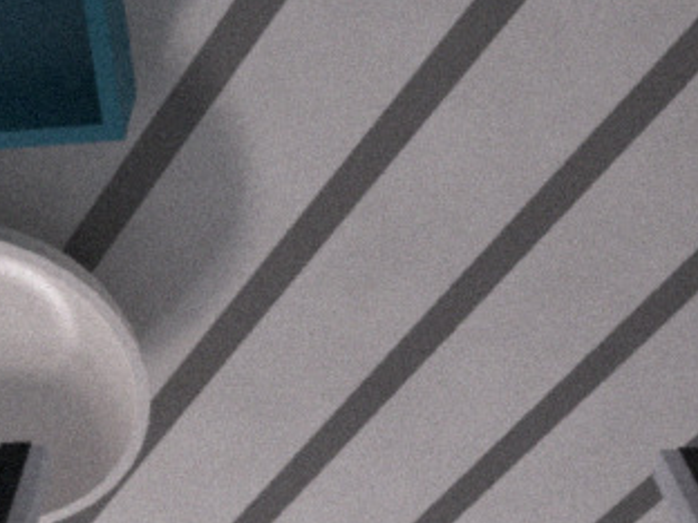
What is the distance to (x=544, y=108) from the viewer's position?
0.743 ft

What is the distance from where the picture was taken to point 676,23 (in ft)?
0.72

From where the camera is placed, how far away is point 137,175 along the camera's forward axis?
22.6 cm

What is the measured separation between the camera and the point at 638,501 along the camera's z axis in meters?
0.29

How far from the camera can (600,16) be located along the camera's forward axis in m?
0.22

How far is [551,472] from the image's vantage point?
0.935ft

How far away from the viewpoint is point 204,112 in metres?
0.22
